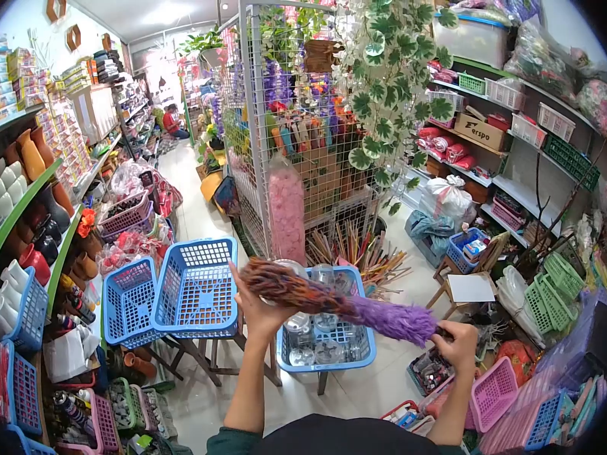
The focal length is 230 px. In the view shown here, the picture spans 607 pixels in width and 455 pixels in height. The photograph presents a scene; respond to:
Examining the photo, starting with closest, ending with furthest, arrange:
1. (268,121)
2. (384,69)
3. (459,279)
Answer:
(384,69)
(268,121)
(459,279)

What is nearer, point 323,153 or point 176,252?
point 176,252

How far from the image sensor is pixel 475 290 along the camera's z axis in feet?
3.78

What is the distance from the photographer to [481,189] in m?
1.70

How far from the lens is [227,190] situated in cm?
176.0

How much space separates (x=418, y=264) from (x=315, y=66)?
168.0cm

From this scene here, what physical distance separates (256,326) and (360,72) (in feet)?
2.23

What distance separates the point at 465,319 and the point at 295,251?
132.1 centimetres

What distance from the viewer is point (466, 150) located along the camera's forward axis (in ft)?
6.17

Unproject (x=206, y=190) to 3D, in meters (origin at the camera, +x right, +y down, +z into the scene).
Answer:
(-1.053, -0.408, 2.356)

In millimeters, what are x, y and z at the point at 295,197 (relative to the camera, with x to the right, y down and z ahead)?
(-31, -128, 971)

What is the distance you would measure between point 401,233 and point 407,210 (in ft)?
1.04

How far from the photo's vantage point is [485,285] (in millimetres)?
1166

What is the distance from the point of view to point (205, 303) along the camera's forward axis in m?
0.81

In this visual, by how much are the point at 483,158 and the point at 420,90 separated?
80.69 inches

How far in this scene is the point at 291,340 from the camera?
0.75 m

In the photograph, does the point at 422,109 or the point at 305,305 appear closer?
the point at 305,305

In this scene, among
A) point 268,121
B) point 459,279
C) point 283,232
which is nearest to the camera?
point 268,121

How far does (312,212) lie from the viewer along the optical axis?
1.24 metres

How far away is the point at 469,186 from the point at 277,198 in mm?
1898

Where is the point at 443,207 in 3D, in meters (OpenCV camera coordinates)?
(1.269, -0.181, 1.825)

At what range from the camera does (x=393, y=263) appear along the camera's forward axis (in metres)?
1.14

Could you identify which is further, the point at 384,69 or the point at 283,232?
the point at 283,232
